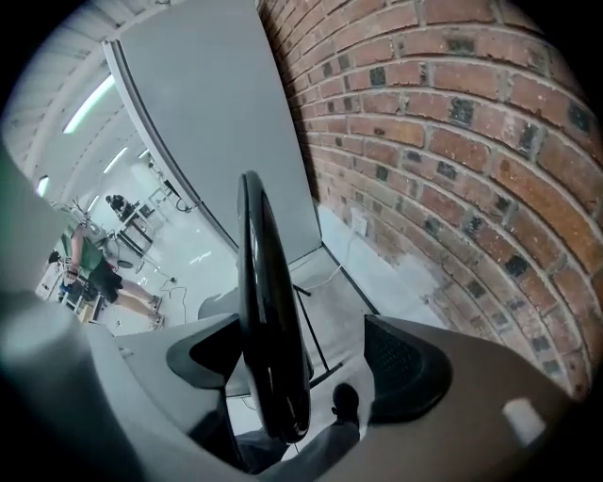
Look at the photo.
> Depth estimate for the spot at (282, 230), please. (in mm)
807 mm
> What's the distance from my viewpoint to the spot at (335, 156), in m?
0.471 m
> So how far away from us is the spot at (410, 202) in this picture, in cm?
29.3 cm
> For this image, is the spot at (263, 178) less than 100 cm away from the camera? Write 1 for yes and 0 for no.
1
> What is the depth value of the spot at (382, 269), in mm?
532 mm
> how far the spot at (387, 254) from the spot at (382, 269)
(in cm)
9.0 cm
